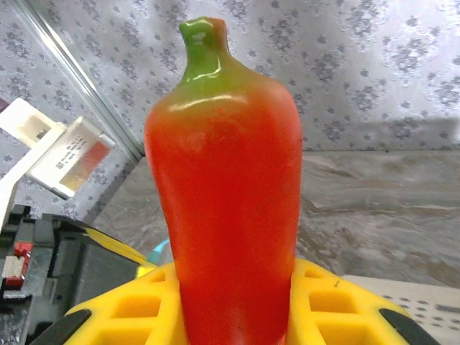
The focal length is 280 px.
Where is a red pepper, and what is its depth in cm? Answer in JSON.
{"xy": [224, 134], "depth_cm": 5.9}
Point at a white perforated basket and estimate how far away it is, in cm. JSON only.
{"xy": [433, 305], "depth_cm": 26.5}
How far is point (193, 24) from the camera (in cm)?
6.1
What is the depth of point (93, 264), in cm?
15.4
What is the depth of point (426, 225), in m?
0.384
